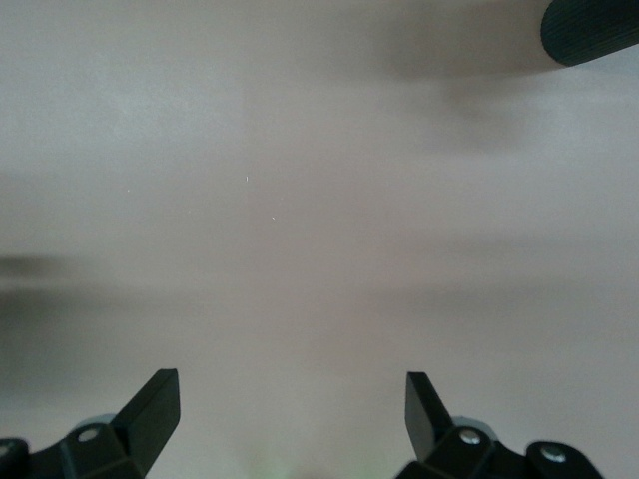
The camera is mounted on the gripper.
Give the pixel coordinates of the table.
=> (290,394)
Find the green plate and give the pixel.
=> I don't see the green plate anywhere in the frame.
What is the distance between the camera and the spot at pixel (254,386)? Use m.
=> ~0.629 m
